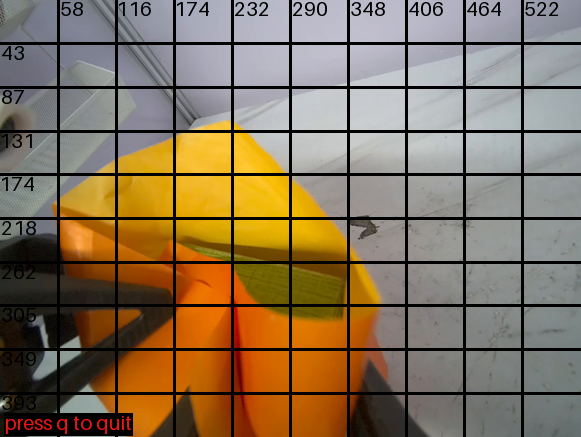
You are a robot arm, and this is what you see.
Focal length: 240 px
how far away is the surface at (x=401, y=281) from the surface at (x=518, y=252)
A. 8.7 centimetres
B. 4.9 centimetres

A.

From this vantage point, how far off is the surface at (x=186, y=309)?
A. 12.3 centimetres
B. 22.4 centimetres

A.

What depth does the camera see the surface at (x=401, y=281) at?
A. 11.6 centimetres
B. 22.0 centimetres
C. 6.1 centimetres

B.

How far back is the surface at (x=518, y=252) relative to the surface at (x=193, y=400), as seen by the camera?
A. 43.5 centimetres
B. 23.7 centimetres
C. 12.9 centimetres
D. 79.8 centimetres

C.

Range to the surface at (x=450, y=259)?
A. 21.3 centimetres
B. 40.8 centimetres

A.

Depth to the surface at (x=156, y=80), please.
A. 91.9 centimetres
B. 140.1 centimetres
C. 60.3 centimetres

C.

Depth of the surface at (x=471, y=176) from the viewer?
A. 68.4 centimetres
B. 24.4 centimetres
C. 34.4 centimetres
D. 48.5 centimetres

B.

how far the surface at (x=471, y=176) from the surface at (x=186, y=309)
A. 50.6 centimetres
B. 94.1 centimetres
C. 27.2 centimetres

C.

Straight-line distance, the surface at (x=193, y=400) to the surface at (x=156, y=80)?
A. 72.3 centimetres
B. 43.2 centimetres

A.

